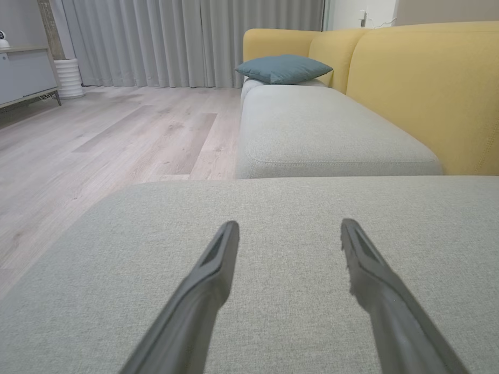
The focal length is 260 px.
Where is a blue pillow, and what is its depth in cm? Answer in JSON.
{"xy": [287, 69], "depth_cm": 159.0}
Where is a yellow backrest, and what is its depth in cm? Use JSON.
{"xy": [490, 86], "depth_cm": 61.0}
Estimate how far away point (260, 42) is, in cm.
252.3
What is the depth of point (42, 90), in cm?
212.6
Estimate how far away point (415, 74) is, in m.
0.90
